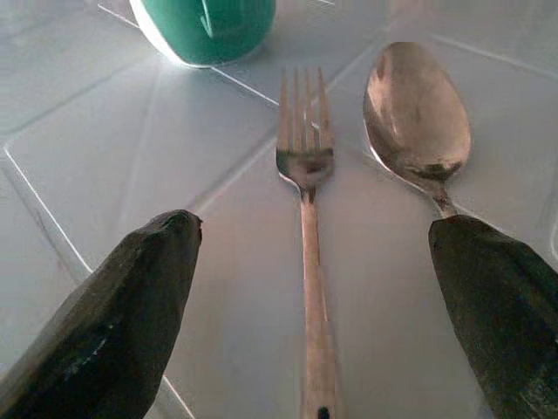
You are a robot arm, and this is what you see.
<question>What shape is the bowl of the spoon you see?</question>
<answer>Oval</answer>
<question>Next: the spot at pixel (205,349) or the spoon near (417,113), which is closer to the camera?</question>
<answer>spot at pixel (205,349)</answer>
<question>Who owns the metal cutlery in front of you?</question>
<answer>Can't tell from the photo</answer>
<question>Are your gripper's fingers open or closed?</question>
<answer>My gripper's fingers are open, with a wide gap between them.</answer>
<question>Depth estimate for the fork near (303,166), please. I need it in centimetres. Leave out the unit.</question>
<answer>14.0</answer>
